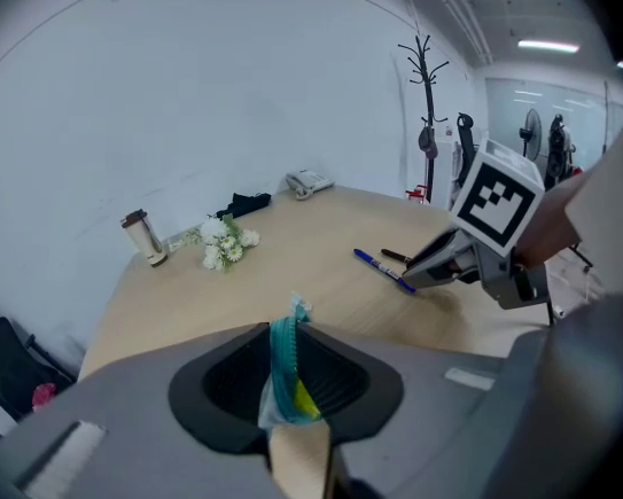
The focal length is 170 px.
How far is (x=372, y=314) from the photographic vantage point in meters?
0.243

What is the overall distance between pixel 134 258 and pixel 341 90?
1409 mm

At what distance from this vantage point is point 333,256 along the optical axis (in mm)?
368

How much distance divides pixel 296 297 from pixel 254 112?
81.0 cm

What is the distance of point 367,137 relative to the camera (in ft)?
3.465

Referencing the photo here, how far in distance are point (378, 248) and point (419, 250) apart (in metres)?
0.087

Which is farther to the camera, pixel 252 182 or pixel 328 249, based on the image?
pixel 252 182

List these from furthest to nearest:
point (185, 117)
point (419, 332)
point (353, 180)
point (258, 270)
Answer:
point (353, 180) > point (185, 117) > point (258, 270) > point (419, 332)

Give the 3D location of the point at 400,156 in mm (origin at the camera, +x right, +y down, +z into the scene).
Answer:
(806, -801, 1346)

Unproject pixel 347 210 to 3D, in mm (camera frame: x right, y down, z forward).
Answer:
(116, -125, 551)

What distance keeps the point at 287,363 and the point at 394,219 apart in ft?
1.498

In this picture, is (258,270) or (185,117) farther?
(185,117)

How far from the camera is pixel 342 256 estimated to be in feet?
1.194

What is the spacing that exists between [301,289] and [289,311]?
4.9 cm

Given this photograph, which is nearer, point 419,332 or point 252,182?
point 419,332

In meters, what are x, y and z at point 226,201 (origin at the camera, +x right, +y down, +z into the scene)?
(-0.390, -0.224, 0.718)

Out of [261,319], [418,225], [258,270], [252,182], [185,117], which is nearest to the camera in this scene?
[261,319]

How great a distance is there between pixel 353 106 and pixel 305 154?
1.660 feet

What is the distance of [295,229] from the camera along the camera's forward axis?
0.493m

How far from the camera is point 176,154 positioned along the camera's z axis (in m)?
0.513

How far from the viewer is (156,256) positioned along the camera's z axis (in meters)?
0.414

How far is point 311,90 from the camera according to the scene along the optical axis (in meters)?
0.718

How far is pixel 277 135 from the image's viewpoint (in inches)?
28.65
